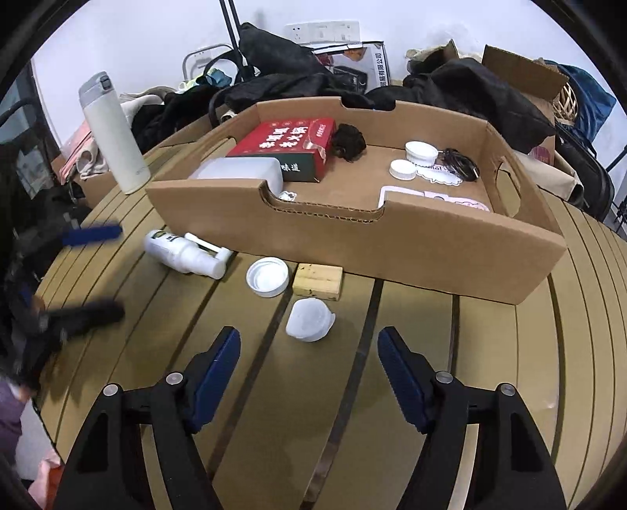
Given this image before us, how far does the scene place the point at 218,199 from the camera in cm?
14.5

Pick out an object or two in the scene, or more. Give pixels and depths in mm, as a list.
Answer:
- slatted tan table (490, 373): 110 mm
- cardboard tray (392, 243): 129 mm

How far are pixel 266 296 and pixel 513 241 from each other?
0.16m

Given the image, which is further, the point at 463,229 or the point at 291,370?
the point at 291,370

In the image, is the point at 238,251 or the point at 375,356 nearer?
the point at 375,356

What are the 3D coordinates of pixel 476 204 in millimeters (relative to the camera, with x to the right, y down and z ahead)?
(144, -53, 166)

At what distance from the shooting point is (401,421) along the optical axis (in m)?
0.11

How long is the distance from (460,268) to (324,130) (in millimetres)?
205

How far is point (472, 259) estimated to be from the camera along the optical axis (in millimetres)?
116

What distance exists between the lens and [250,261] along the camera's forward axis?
185mm

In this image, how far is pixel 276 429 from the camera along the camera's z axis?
110 millimetres

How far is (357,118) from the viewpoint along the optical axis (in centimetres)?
25.3

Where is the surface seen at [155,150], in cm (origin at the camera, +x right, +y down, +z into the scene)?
(-36.2, -27.2, 43.4)

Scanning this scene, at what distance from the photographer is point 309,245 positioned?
0.506ft

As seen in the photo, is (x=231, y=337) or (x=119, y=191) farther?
(x=119, y=191)

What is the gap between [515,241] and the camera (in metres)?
0.09

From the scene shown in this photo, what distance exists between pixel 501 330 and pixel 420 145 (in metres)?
0.22

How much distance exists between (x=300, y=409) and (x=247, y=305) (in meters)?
0.08
